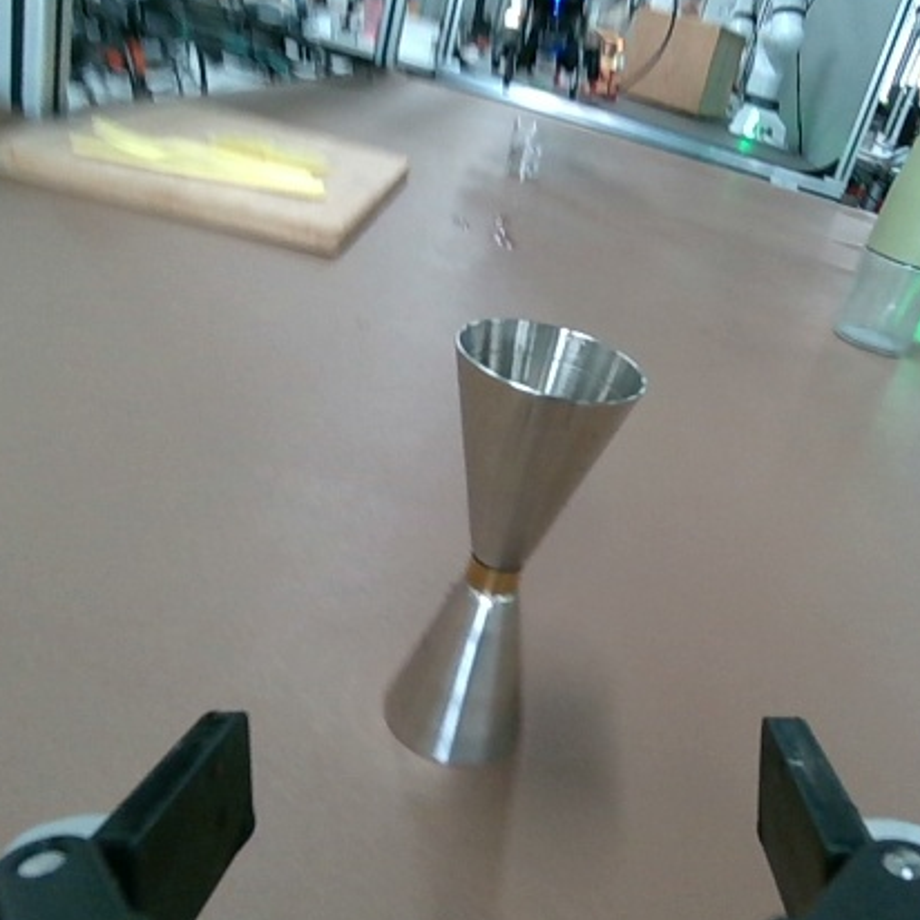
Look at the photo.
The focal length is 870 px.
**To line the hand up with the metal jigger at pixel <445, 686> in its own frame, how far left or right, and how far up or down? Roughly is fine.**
Move 2 cm to the left and 2 cm down.

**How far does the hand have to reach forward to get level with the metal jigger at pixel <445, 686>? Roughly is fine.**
Still 7 cm.

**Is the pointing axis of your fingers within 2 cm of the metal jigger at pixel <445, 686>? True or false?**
false

